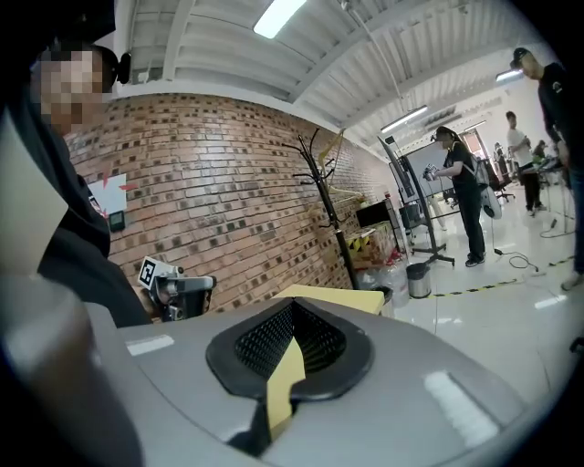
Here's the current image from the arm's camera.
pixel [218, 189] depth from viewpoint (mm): 769
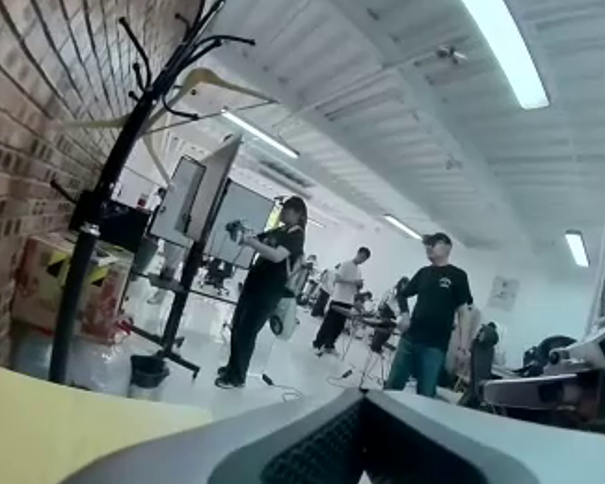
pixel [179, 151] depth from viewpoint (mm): 5514
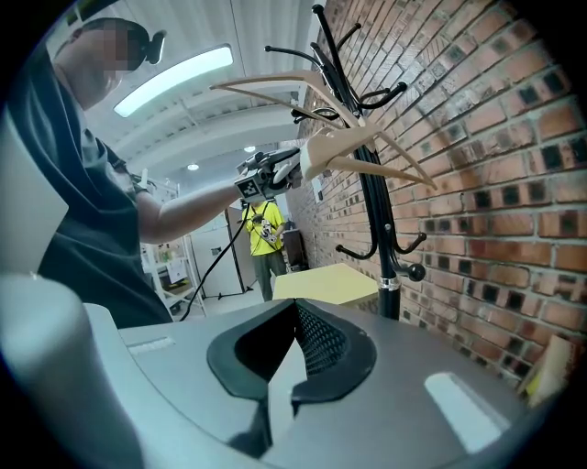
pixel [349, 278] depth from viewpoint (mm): 851
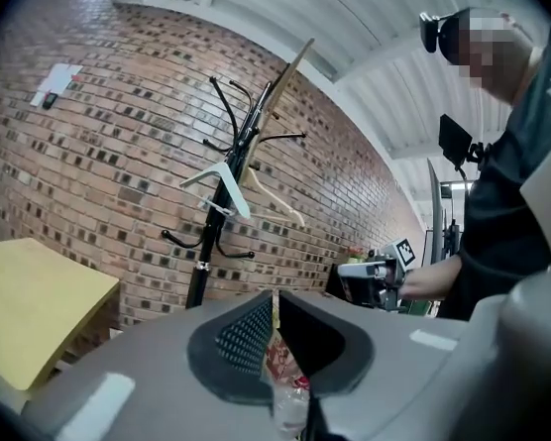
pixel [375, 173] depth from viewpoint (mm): 1520
